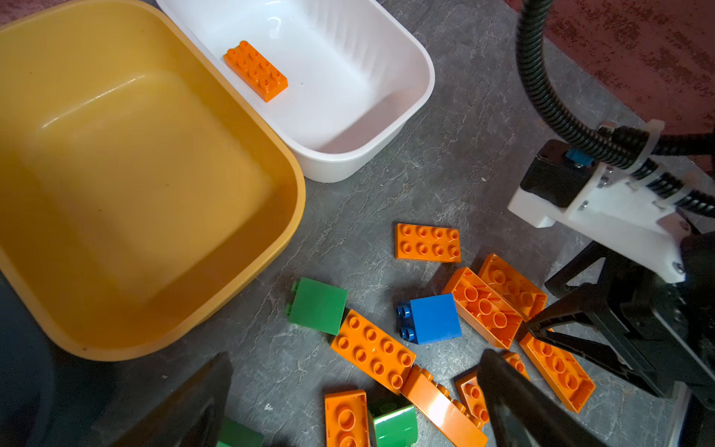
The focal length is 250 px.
**To center the yellow tub @ (154, 193) on the gripper's axis, what sideways and vertical motion is required? Give it in mm. Use a full sentence.**
The alignment correction needed for the yellow tub @ (154, 193) in the gripper's own frame is 174 millimetres to the left and 9 millimetres up.

**What forward advance puts the fingertips level with the yellow tub @ (154, 193)? Give it in mm. Use a full sentence.**
In the pointing direction, the distance still to close between the jaws and the yellow tub @ (154, 193) is 149 millimetres.

